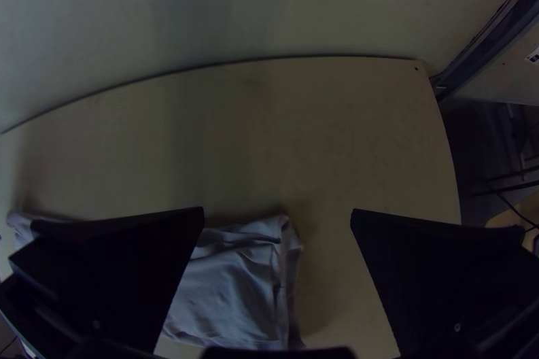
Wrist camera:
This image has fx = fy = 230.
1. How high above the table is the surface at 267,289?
about 37 millimetres
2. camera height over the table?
about 296 millimetres
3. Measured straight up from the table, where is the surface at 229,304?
about 39 millimetres
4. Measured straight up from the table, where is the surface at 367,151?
about 0 millimetres
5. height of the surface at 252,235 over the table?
about 21 millimetres
